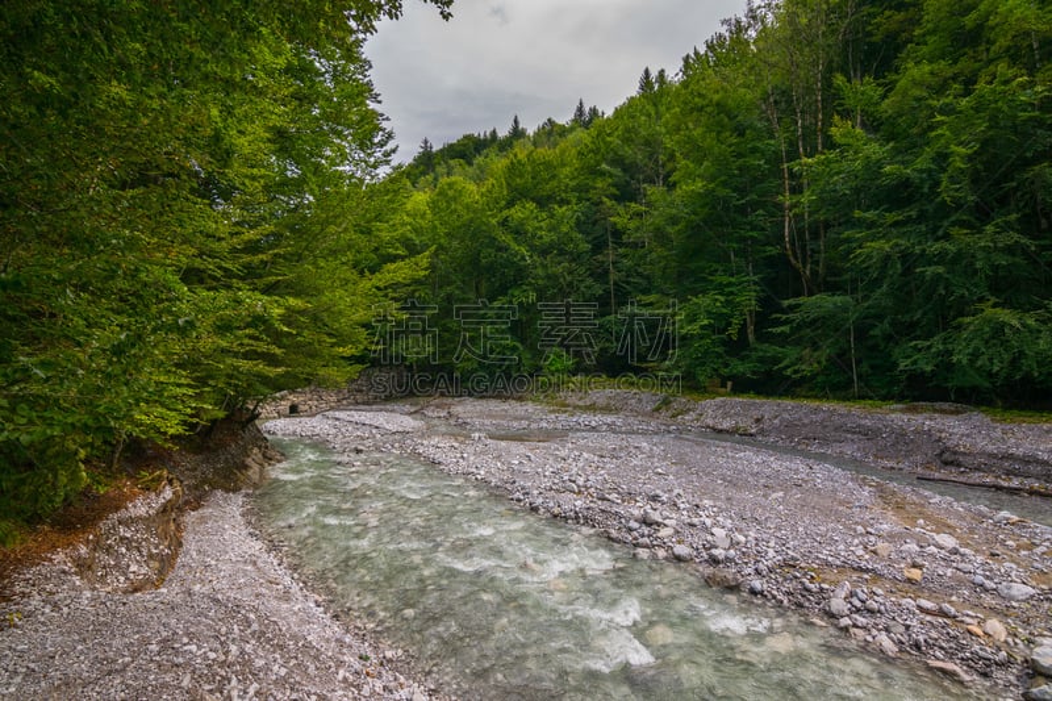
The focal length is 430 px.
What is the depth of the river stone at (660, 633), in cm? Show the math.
Endpoints: (644, 635), (673, 635)
Real size ~ 31.2 cm
Size in pixels = 673 - 644 = 29 px
Depth = focal length * real size / size in pixels = 430 * 31.2 / 29 = 462.6 cm
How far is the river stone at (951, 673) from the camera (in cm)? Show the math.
Endpoints: (926, 660), (970, 682)
Real size ~ 45.0 cm
Size in pixels = sqrt((970 - 926)**2 + (682 - 660)**2) = 49 px
Depth = focal length * real size / size in pixels = 430 * 45.0 / 49 = 394.9 cm
